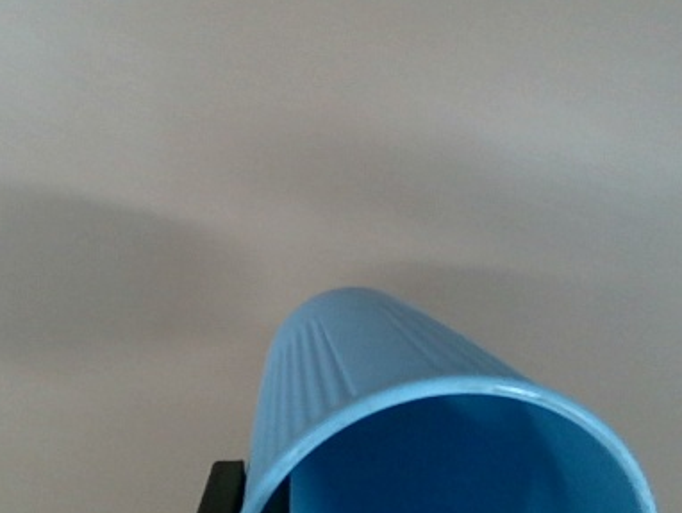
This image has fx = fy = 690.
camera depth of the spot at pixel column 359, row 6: 30 cm
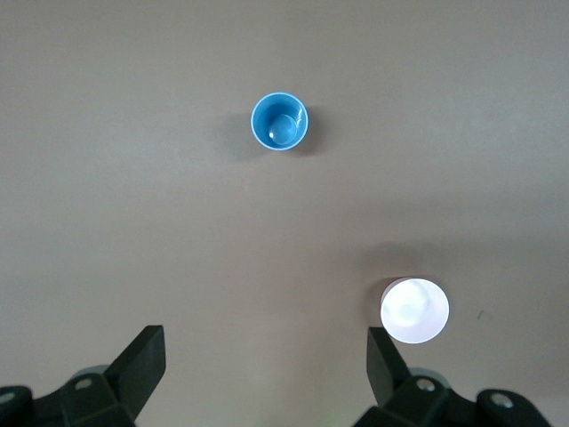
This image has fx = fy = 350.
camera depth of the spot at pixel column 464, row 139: 60 cm
